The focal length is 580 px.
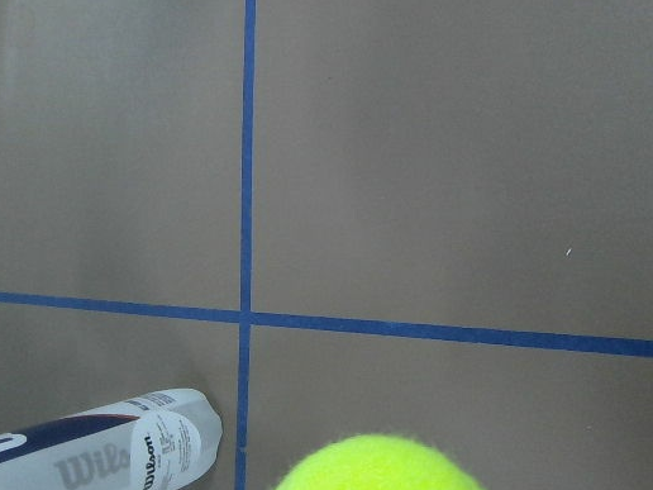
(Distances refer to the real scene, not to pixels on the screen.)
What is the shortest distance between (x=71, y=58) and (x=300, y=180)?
28.8 cm

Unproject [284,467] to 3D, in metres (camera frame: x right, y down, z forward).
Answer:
(-0.032, 0.169, 0.450)

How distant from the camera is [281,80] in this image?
1.510 ft

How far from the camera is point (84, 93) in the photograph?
0.557 meters

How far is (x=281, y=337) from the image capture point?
0.454m

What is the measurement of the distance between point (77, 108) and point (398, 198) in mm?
340

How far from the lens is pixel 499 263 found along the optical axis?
382mm

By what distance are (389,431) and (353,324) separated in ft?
0.254

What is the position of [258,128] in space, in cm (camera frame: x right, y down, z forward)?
(-5.5, -9.4, 46.9)

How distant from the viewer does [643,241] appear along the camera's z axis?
13.63 inches

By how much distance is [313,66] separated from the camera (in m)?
0.448

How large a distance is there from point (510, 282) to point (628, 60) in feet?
0.507

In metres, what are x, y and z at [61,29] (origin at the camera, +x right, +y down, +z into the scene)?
(-0.263, -0.213, 0.573)

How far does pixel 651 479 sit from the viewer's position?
0.342m

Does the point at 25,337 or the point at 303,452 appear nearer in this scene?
the point at 303,452

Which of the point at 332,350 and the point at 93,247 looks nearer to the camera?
the point at 332,350

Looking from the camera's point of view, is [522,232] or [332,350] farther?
[332,350]

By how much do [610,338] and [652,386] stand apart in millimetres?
35

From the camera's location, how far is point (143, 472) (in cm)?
37.9

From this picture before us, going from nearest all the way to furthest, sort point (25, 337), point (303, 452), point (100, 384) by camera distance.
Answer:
point (303, 452), point (100, 384), point (25, 337)

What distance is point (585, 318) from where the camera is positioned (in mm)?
359

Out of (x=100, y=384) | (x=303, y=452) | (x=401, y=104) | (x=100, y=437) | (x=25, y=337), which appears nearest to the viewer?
(x=100, y=437)

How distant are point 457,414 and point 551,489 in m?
0.070
